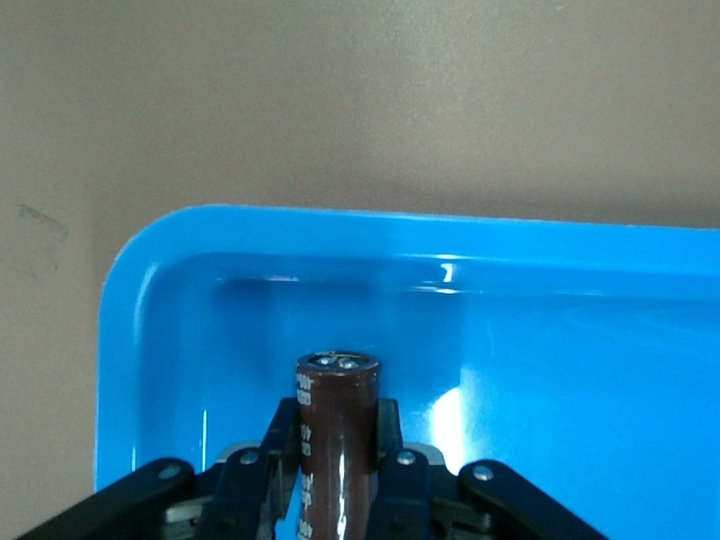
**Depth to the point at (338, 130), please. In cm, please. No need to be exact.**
17

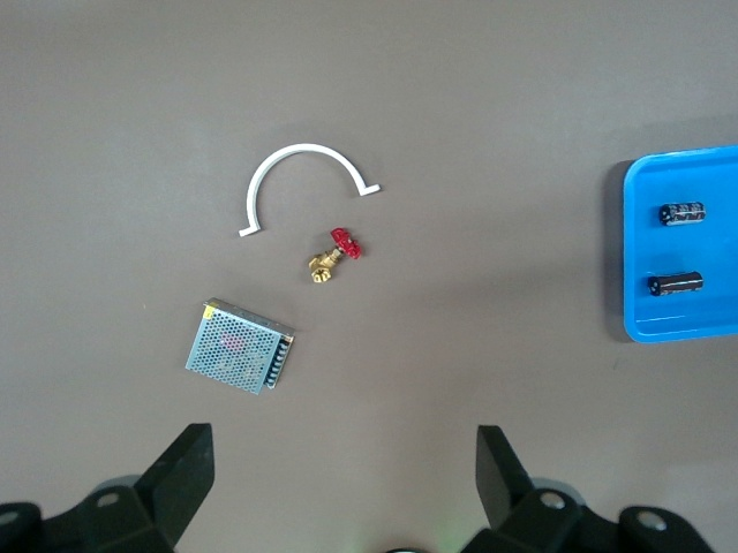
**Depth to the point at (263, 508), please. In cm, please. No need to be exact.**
71

